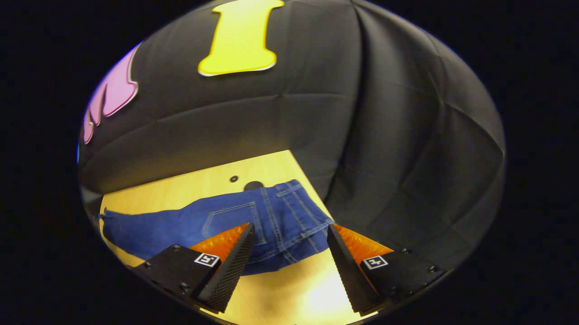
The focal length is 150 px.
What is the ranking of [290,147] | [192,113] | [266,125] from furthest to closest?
[290,147] → [266,125] → [192,113]

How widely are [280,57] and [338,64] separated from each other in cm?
12.5

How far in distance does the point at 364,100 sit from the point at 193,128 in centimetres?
43.7

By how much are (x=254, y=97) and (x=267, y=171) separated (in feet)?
0.726

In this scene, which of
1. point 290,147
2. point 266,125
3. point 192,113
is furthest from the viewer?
point 290,147

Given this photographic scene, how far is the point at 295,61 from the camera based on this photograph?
0.196 metres

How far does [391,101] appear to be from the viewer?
345 mm

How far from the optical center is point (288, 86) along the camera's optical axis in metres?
0.240

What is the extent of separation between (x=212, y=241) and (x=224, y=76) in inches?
10.18

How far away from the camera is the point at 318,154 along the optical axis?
477mm

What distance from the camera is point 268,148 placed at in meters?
0.391

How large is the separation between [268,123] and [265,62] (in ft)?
0.515

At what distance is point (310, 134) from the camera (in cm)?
38.7

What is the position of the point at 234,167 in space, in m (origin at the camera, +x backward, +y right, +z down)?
(-0.398, -0.161, 0.004)

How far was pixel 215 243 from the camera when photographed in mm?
90

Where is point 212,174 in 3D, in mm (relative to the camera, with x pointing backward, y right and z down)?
(-375, -225, 29)

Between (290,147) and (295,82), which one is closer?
(295,82)

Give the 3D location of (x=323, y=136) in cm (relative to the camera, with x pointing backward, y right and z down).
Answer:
(-41.2, 9.7, -9.8)

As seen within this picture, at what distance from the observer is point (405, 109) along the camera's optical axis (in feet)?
1.135

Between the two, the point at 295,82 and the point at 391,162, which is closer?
the point at 295,82

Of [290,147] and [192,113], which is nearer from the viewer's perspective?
[192,113]

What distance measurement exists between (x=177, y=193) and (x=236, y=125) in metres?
0.285

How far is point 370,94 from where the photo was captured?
0.313m
